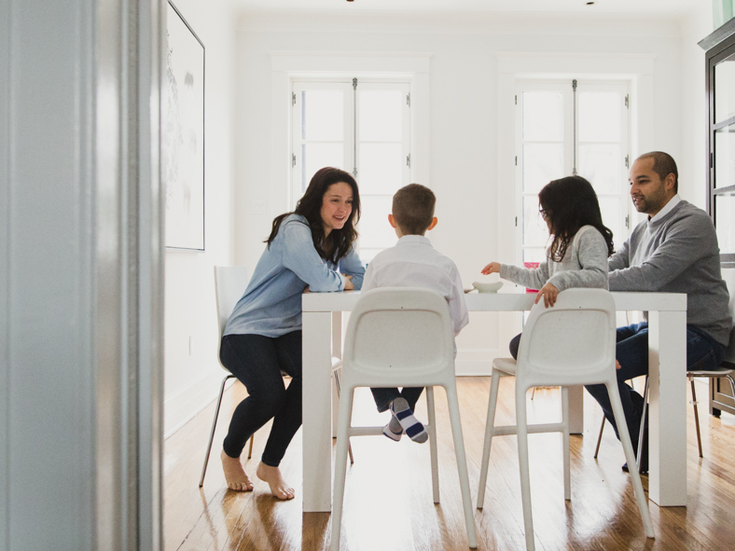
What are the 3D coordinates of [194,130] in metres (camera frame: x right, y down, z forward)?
(-0.95, -0.80, 3.88)

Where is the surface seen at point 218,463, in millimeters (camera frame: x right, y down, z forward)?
(-591, 751, 2843)

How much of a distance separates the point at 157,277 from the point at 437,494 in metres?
1.61

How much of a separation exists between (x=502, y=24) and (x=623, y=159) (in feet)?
4.43

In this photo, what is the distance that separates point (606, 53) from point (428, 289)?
12.9ft

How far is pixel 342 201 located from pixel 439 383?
90 centimetres

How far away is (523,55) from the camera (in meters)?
5.05

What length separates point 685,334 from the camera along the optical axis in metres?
2.18

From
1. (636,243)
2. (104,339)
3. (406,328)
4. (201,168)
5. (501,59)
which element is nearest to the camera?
(104,339)

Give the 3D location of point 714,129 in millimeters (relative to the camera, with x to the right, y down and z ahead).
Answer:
(1895, -799, 3726)

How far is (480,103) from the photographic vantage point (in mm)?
5063

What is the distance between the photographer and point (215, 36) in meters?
4.43

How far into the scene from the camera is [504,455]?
9.49ft

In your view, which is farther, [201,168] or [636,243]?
[201,168]

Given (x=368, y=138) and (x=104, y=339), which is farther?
(x=368, y=138)

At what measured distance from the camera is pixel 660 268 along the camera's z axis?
240 cm

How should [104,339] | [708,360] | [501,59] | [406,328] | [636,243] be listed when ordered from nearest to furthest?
[104,339] → [406,328] → [708,360] → [636,243] → [501,59]

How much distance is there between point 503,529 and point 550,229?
113 cm

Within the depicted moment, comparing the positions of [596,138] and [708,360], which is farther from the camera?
[596,138]

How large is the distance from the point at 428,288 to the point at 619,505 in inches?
37.9

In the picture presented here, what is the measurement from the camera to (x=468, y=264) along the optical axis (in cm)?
507

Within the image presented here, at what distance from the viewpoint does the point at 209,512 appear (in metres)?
2.24

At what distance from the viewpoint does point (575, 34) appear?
199 inches
